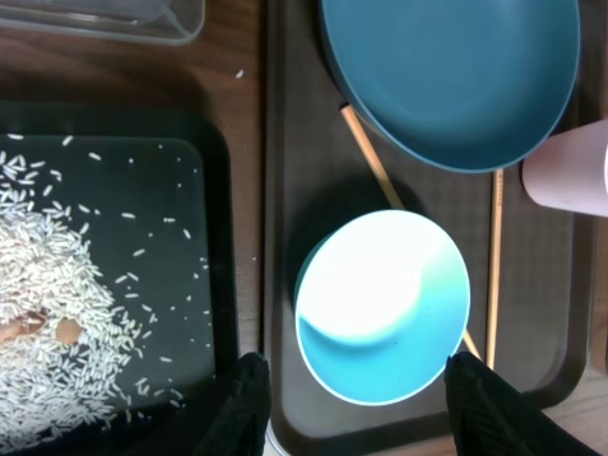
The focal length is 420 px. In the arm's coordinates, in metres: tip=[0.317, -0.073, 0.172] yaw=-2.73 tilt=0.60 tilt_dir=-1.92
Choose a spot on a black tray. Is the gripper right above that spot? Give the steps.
Black tray: pixel (154, 136)
Where the gripper would land: (234, 273)
Offset right in the picture ≈ -0.043 m
Offset up in the picture ≈ 0.080 m
Picture right, in the arm's axes = (cos(yaw), sin(yaw)) = (cos(-2.73), sin(-2.73)) = (-0.916, -0.400)
Picture up, in the arm's axes = (-sin(yaw), cos(yaw)) = (0.400, -0.916)
Move = offset right × picture right + offset up × picture up = -0.043 × (-0.916, -0.400) + 0.080 × (0.400, -0.916) = (0.071, -0.056) m
New position = tip + move = (0.317, -0.073) + (0.071, -0.056) = (0.388, -0.129) m
Length of the move = √(0.071² + (-0.056)²) = 0.090 m
Lined up (within 0.02 m)? 0.090 ≥ 0.02, so no
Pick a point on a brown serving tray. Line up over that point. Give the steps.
Brown serving tray: pixel (321, 189)
Where the gripper would land: (234, 273)
Offset right in the picture ≈ 0.060 m
Offset up in the picture ≈ 0.052 m
Picture right, in the arm's axes = (cos(yaw), sin(yaw)) = (cos(-2.73), sin(-2.73)) = (-0.916, -0.400)
Picture up, in the arm's axes = (-sin(yaw), cos(yaw)) = (0.400, -0.916)
Move = offset right × picture right + offset up × picture up = 0.060 × (-0.916, -0.400) + 0.052 × (0.400, -0.916) = (-0.034, -0.072) m
New position = tip + move = (0.317, -0.073) + (-0.034, -0.072) = (0.283, -0.145) m
Length of the move = √((-0.034)² + (-0.072)²) = 0.080 m
Lined up before the move (within 0.02 m)? 0.080 ≥ 0.02, so no
